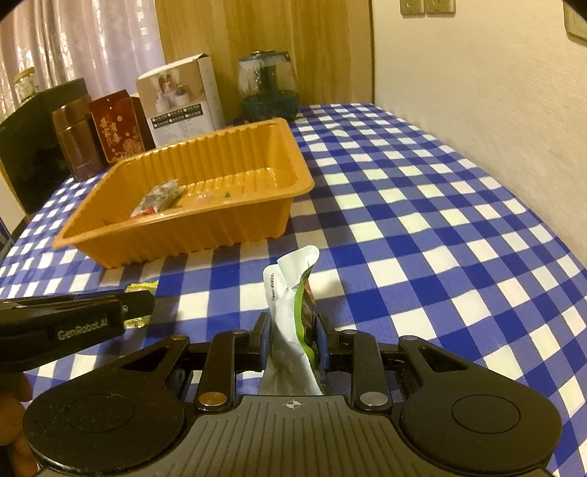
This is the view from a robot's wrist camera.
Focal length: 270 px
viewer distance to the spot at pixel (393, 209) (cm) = 28.8
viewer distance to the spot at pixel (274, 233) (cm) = 26.3
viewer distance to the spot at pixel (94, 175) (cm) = 50.7
